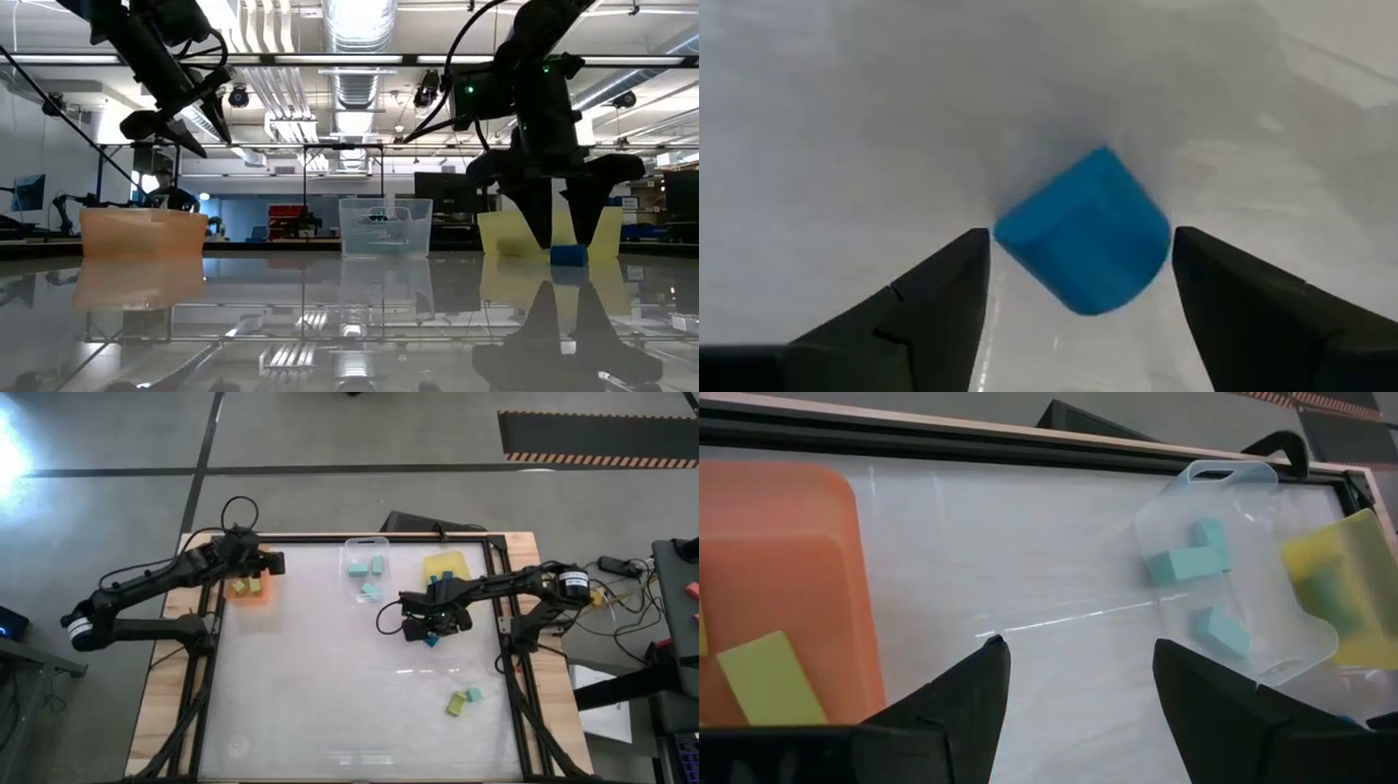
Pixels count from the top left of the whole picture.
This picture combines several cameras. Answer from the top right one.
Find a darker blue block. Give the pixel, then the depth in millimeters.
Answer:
(1083,246), 113 millimeters

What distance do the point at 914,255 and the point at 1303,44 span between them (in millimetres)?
120

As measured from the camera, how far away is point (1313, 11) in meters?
0.104

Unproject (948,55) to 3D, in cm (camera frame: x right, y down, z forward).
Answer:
(-2.4, -3.4, 11.0)

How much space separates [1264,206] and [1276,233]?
0.011 meters

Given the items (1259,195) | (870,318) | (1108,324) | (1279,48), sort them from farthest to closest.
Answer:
(1108,324), (1259,195), (1279,48), (870,318)

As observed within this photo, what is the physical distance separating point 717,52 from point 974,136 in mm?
65

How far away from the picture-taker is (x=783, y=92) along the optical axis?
11.4cm

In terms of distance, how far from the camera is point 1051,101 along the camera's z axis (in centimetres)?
11.5

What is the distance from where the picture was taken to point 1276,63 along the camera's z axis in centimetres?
11.0

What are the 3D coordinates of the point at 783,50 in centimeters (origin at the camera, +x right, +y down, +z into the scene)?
(-6.5, -3.5, 10.9)

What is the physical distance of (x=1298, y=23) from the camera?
10.6 cm

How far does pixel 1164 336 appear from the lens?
0.155 meters

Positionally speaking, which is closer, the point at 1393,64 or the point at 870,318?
the point at 870,318

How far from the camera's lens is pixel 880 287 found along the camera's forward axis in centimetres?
14.4

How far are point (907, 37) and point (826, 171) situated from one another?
4.5 centimetres

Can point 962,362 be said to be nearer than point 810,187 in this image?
Yes

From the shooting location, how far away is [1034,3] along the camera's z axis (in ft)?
0.340
